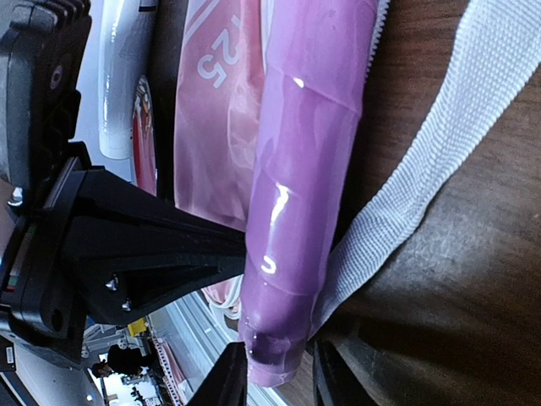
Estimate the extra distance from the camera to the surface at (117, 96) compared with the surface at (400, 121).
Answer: approx. 234 millimetres
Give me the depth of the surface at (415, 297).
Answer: approx. 70 millimetres
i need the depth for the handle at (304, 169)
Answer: approx. 65 millimetres
